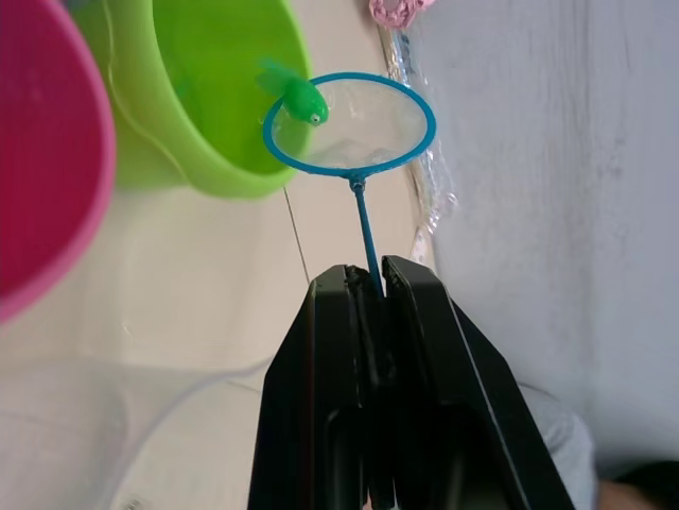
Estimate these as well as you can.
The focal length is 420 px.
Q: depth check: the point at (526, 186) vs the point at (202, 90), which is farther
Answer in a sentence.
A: Between the point at (526, 186) and the point at (202, 90), the greater distance from the camera belongs to the point at (526, 186).
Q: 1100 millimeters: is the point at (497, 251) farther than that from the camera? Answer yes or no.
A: No
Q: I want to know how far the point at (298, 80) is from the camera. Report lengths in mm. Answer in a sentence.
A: The distance between the camera and the point at (298, 80) comes out to 184 millimeters.
